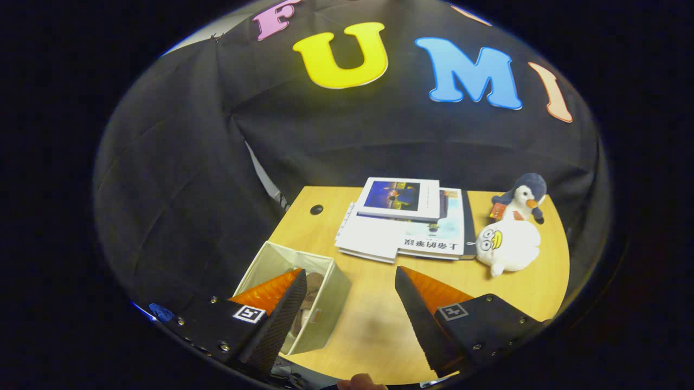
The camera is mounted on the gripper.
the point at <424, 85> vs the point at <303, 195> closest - the point at <424, 85>
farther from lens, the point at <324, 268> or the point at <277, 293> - the point at <324, 268>
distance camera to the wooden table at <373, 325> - 32cm
